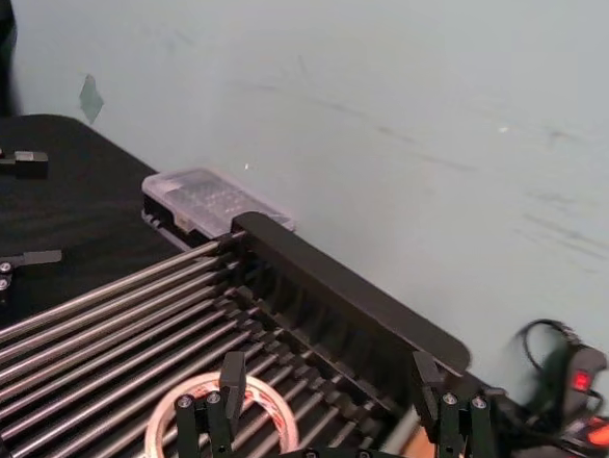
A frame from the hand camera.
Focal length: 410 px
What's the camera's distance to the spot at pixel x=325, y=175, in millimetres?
410

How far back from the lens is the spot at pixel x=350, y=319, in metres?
0.295

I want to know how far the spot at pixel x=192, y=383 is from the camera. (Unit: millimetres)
279

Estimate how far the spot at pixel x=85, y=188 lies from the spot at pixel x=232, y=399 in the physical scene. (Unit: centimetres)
45.7

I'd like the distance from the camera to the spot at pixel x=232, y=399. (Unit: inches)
6.1

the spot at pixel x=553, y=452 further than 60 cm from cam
No

